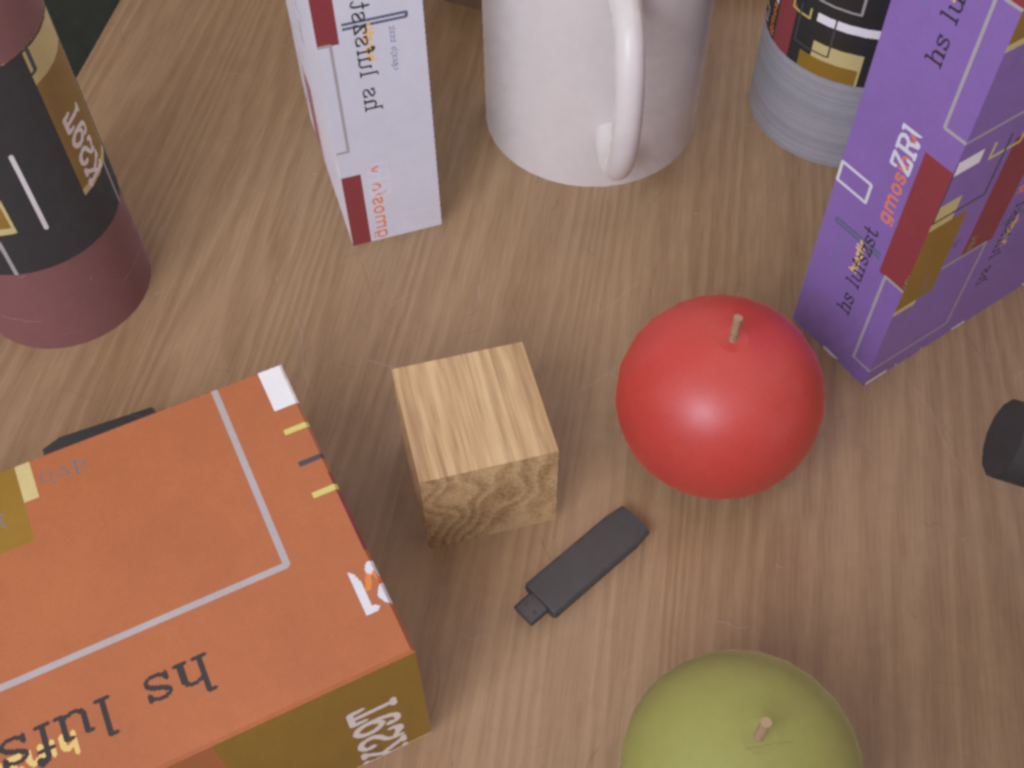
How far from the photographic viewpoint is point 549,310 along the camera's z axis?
0.410 m

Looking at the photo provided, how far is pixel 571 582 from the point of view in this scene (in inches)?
13.49

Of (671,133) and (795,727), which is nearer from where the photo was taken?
(795,727)

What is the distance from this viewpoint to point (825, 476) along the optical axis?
36.9cm

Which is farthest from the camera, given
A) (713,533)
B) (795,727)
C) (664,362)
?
(713,533)

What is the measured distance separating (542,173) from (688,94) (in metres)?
0.063

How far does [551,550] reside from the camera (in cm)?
35.5

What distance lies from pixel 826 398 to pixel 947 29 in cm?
13.8

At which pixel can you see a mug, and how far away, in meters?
(575,79), 0.403 meters

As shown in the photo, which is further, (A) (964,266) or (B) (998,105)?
(A) (964,266)

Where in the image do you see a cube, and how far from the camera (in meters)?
[477, 444], 0.329 meters

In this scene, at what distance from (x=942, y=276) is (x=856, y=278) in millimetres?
26

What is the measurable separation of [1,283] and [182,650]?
0.541 feet

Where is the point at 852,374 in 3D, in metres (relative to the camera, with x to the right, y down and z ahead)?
(0.117, -0.003, 0.391)

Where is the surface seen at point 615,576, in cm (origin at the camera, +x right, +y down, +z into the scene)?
(3.2, 5.9, 34.9)

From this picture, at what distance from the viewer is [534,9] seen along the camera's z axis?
0.386 metres

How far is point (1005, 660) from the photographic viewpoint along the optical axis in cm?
33.3

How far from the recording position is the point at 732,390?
321 mm

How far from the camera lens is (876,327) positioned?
36.7 cm
